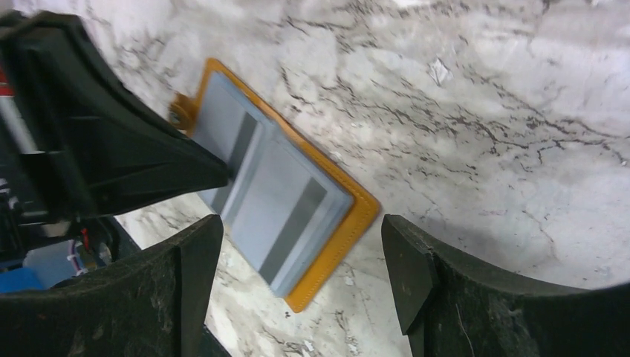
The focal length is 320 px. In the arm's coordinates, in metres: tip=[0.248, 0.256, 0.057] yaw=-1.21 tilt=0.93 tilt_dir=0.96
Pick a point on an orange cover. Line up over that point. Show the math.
Orange cover: at (362, 215)
Spot straight below the gripper: (347, 204)
Gap right in the picture ~ 0.009 m
Gap up in the picture ~ -0.004 m
Picture right, in the arm's axes = (cos(yaw), sin(yaw)) = (cos(-1.21), sin(-1.21)) = (0.353, -0.936)
Picture up, in the arm's axes = (-sin(yaw), cos(yaw)) = (0.936, 0.353)
Move = gap right * picture right + gap up * picture up = 0.009 * (0.353, -0.936) + (-0.004) * (0.936, 0.353) = (-0.001, -0.010) m
Goal = tip + move = (0.248, 0.256) + (-0.001, -0.010) = (0.247, 0.246) m
Distance to move = sqrt((-0.001)**2 + (-0.010)**2) = 0.010 m
Already lined up (within 0.02 m)? 0.010 < 0.02, so yes
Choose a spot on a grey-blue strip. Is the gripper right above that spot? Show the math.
Grey-blue strip: at (311, 197)
Spot straight below the gripper: (347, 204)
Gap right in the picture ~ -0.024 m
Gap up in the picture ~ 0.002 m
Picture right, in the arm's axes = (cos(yaw), sin(yaw)) = (cos(-1.21), sin(-1.21)) = (0.353, -0.936)
Picture up, in the arm's axes = (-sin(yaw), cos(yaw)) = (0.936, 0.353)
Move = gap right * picture right + gap up * picture up = -0.024 * (0.353, -0.936) + 0.002 * (0.936, 0.353) = (-0.007, 0.023) m
Goal = tip + move = (0.248, 0.256) + (-0.007, 0.023) = (0.241, 0.279) m
Distance to move = sqrt((-0.007)**2 + 0.023**2) = 0.024 m
Lined up (within 0.02 m)? 0.024 >= 0.02, so no
